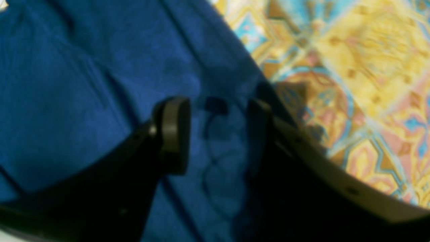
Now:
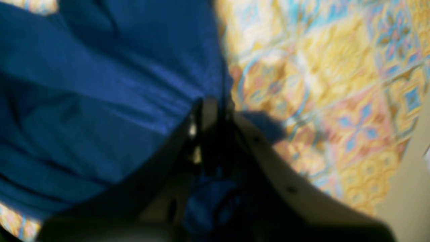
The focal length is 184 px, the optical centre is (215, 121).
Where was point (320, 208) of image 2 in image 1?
on the gripper
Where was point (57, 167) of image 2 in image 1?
out of view
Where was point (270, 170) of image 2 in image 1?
on the gripper
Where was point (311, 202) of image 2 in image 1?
on the gripper
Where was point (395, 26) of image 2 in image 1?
out of view
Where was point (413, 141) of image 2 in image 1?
out of view
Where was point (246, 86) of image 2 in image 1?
hidden
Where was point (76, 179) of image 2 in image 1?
out of view
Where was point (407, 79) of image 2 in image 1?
out of view
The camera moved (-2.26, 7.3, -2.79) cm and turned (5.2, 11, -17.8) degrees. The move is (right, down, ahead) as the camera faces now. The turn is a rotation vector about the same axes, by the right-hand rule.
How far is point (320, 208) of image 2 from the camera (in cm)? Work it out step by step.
In image 1: it moves with the camera, so can't triangulate
Depth ≈ 4.9 cm
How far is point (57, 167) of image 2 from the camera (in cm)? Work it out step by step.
In image 1: out of view, so can't triangulate
Depth ≈ 18.0 cm
